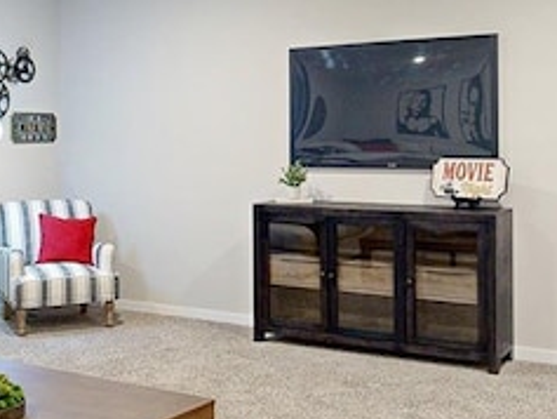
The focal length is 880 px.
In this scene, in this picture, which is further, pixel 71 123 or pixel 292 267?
pixel 71 123

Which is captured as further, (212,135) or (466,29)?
(212,135)

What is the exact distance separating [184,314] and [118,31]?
2.10 meters

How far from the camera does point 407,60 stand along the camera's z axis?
5266 millimetres

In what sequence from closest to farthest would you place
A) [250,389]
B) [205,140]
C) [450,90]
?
[250,389] → [450,90] → [205,140]

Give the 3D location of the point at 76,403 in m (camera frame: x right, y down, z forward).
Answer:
(-0.64, 0.60, 2.80)

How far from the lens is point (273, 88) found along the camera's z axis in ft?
19.0

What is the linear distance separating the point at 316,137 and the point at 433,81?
85 centimetres

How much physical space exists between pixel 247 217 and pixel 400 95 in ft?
4.49

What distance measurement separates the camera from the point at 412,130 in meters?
5.28

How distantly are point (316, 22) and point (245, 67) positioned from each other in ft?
1.97

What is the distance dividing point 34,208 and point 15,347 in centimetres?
118

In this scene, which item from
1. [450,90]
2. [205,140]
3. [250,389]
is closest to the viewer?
[250,389]

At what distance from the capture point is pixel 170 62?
6.16m

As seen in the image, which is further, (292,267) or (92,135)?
(92,135)

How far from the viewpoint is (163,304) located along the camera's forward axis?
6.32m

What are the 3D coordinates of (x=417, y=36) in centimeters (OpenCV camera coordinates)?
(83, -104, 525)

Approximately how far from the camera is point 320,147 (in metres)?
5.60

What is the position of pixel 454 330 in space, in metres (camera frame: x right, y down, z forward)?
(0.95, 0.64, 4.85)

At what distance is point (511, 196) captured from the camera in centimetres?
505

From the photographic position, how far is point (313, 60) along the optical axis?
5.59 m

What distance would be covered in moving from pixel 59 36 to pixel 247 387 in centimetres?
346

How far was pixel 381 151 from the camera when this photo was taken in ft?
17.7
